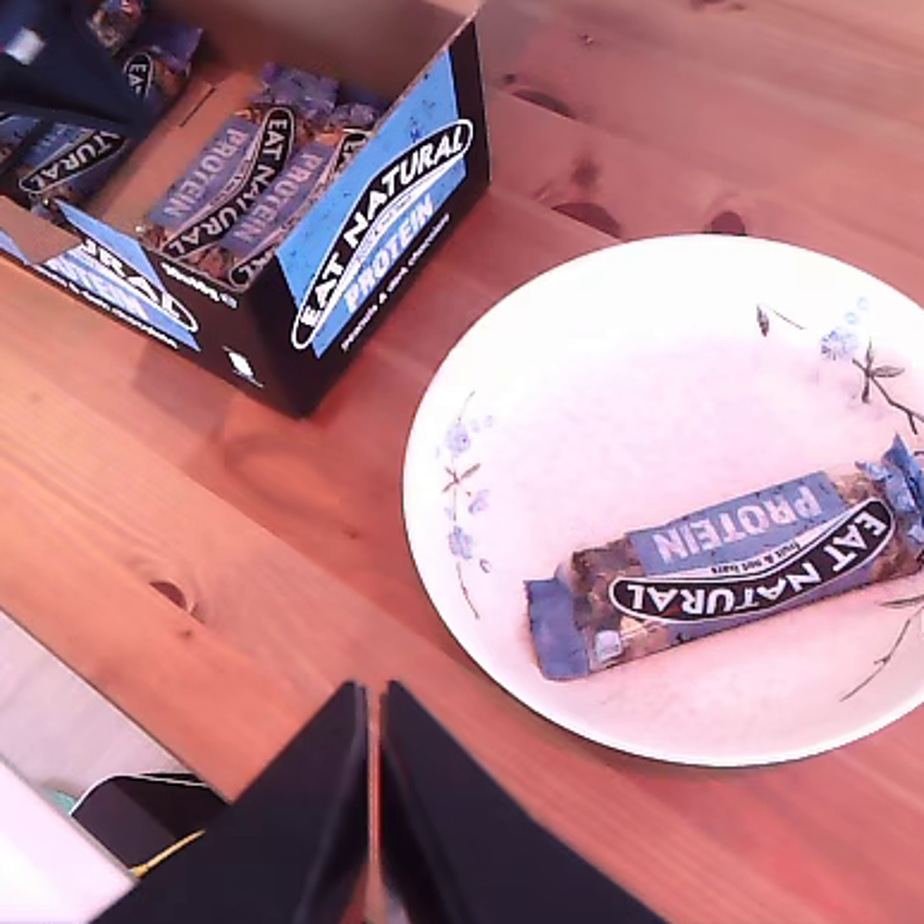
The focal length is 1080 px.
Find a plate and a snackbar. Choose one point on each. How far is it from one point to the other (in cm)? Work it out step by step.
Plate: pixel (664, 376), depth ≈ 40.4 cm
Snackbar: pixel (820, 536), depth ≈ 34.5 cm
Offset across the image ≈ 6.6 cm
Depth offset = 40.4 - 34.5 = 5.9 cm
Total distance = sqrt(offset across the image^2 + depth offset^2) = sqrt(6.6^2 + 5.9^2) = 8.9 cm
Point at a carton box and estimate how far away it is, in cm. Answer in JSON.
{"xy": [278, 337], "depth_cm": 38.6}
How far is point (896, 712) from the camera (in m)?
0.31
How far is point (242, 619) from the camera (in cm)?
40.3
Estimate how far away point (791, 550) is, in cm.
34.5
